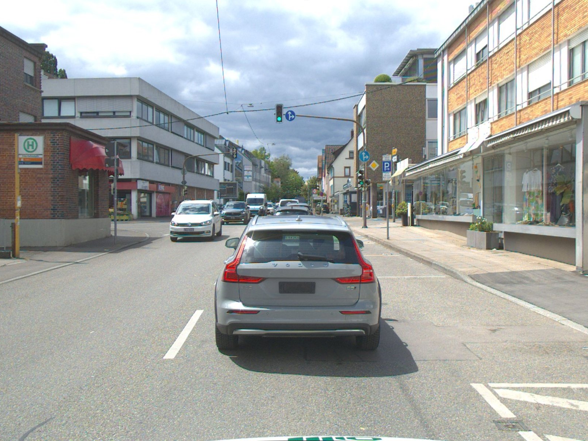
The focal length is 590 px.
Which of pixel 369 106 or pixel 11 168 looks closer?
pixel 11 168

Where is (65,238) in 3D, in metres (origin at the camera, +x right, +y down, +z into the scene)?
(-8.14, 0.61, 21.26)

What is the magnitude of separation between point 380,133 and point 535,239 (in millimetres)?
35214

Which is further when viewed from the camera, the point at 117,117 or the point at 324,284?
the point at 117,117

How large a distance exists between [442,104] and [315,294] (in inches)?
1199

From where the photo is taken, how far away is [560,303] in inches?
370

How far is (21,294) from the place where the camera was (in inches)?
443

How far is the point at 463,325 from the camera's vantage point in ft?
26.5

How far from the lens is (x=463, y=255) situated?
638 inches

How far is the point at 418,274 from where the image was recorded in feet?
45.3

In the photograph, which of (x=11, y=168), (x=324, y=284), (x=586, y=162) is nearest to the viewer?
(x=324, y=284)

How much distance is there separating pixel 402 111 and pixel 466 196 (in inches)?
1068

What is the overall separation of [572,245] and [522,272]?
1.81 m

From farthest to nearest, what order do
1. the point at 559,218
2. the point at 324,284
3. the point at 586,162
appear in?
the point at 559,218, the point at 586,162, the point at 324,284

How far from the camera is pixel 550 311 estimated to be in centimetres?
888

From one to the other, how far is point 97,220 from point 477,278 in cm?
1694

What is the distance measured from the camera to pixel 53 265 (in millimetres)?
16126

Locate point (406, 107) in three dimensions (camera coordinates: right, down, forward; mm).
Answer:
(9543, -9113, 50111)

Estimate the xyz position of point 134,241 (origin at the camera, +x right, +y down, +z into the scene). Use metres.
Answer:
(-6.56, 0.82, 24.52)

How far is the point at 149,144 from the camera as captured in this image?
5849 cm

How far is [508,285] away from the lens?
11542 mm

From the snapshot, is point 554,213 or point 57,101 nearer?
point 554,213

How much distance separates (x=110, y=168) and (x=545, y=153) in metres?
15.6
